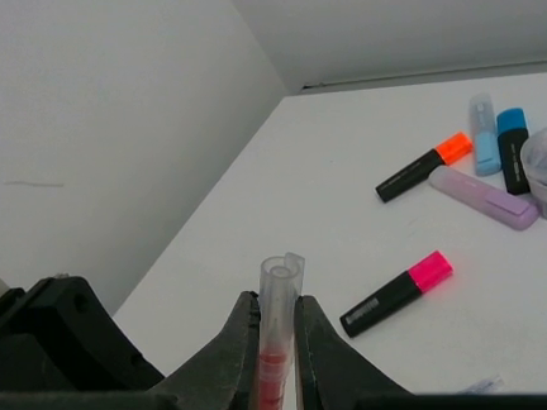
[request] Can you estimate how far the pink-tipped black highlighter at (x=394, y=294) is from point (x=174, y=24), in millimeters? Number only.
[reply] 569
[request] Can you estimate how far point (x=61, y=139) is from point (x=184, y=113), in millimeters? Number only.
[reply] 199
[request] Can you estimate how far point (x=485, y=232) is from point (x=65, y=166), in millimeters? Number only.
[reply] 542
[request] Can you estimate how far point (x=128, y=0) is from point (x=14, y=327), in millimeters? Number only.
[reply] 665
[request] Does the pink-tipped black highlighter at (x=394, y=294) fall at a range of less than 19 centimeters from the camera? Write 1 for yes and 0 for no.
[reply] 0
